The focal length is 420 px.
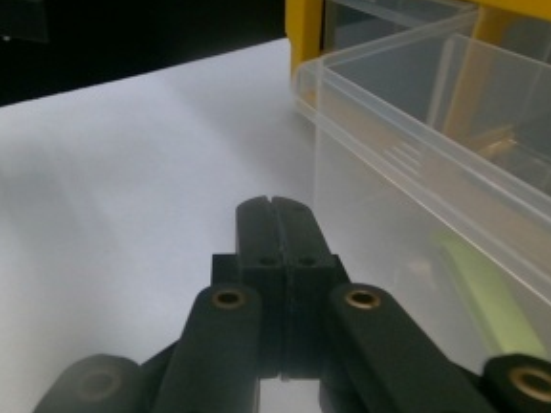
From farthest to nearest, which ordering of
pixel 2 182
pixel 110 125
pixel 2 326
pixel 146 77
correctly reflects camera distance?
pixel 146 77, pixel 110 125, pixel 2 182, pixel 2 326

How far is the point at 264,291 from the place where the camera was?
0.260ft

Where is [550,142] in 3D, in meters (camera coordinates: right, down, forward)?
(0.115, -0.027, 0.187)

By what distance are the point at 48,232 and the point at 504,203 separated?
0.224 metres

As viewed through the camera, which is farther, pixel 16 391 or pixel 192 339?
pixel 16 391

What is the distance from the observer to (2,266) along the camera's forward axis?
0.208 meters

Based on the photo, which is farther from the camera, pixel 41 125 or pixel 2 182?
pixel 41 125

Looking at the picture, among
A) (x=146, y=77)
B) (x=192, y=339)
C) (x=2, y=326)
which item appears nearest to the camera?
(x=192, y=339)

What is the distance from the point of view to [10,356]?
17.0 centimetres

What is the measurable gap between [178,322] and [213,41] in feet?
1.712

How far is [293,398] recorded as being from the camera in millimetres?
162

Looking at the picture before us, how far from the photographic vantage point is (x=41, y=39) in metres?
0.214

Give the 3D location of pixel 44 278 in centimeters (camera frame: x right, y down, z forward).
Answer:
(-11.9, 3.7, 20.3)

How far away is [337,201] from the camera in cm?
18.5

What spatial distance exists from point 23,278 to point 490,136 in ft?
0.795

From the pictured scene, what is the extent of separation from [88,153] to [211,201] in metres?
0.110

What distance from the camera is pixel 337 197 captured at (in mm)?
183

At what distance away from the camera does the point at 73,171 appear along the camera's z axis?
0.273 m

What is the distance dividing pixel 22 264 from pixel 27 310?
33 mm

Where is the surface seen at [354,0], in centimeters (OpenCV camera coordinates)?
(4.3, -11.4, 23.4)

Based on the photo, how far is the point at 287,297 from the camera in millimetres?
79

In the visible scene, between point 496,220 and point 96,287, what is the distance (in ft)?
0.576

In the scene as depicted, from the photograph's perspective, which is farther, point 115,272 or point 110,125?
point 110,125
